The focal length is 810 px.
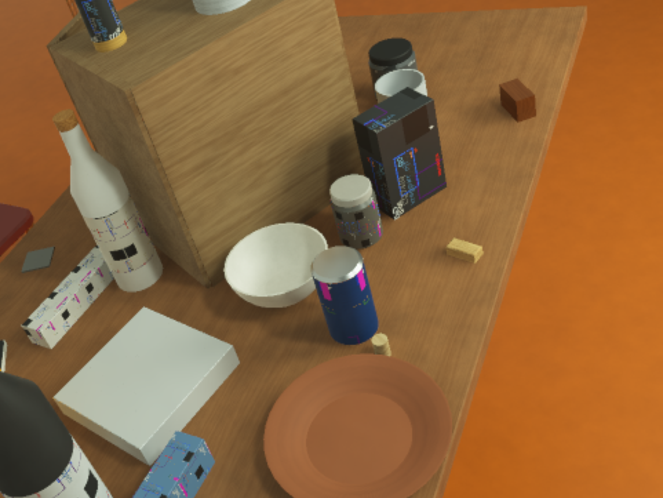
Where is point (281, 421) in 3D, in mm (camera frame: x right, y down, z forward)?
(-60, 206, 979)

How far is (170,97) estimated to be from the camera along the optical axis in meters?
1.026

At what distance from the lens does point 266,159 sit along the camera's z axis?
1.175m

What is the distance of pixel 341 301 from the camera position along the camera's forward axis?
1.010m

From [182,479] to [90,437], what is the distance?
7.50 inches

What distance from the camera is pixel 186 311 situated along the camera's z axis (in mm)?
1182

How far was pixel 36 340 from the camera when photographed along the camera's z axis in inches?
46.56

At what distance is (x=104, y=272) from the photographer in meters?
1.250

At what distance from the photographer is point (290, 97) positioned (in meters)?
1.156

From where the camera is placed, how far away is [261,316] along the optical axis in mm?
1143

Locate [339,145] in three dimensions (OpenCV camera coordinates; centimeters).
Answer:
(1.2, -16.0, 126.0)

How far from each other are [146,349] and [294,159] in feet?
1.161

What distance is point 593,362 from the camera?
183.4cm

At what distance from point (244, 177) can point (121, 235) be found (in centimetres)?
19.9

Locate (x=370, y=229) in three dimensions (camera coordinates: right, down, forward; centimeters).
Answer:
(5.4, -2.8, 118.0)
